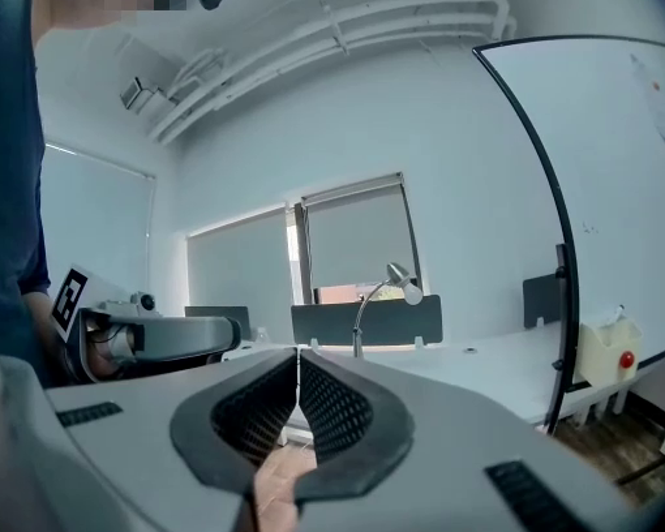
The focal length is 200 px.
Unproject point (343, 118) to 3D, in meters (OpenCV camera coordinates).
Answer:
(0.107, -1.045, 1.199)

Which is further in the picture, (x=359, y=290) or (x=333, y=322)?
(x=359, y=290)

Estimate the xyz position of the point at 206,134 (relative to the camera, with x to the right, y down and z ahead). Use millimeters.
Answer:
(-1333, -1436, 1615)

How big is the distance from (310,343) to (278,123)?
1.679 m

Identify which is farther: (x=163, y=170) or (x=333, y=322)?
(x=163, y=170)

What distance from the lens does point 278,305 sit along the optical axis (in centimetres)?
142.0

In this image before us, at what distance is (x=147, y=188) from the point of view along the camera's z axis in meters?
1.372

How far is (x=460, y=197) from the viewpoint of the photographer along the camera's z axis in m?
0.983

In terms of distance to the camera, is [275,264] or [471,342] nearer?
[471,342]

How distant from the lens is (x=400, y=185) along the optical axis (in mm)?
1246

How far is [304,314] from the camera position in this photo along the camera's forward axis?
3.666 ft

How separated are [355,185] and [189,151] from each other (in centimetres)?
195.1

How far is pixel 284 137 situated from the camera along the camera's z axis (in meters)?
1.324

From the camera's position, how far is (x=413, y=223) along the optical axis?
3.998ft

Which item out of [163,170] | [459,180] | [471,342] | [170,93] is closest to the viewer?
[471,342]

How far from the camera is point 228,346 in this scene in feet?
0.409

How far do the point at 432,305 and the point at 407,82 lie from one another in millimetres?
1495

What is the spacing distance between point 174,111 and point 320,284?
2060mm

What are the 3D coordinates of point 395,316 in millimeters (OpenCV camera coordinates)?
(317, 250, 967)

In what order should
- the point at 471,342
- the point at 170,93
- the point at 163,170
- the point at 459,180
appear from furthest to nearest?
the point at 163,170
the point at 170,93
the point at 459,180
the point at 471,342

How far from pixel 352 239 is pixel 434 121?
0.944m

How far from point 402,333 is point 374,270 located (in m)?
0.457

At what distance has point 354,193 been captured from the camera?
131.6 centimetres
